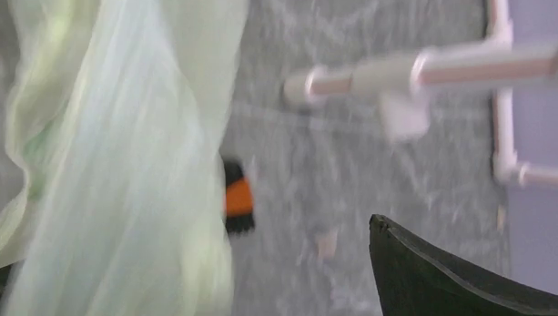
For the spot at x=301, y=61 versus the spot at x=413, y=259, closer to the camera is the spot at x=413, y=259.
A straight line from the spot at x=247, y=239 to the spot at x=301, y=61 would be 19.7 cm long.
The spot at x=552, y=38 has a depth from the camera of 55.3 cm.
